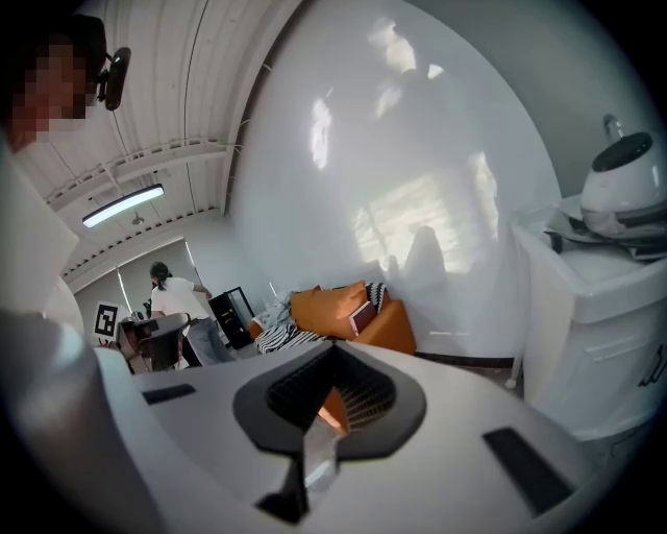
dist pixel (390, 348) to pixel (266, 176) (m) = 1.7
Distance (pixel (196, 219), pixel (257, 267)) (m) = 1.8
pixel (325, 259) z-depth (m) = 1.2
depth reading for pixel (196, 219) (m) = 2.6
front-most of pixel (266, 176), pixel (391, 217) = pixel (391, 217)
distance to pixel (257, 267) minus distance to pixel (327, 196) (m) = 1.7
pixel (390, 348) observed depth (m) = 0.7
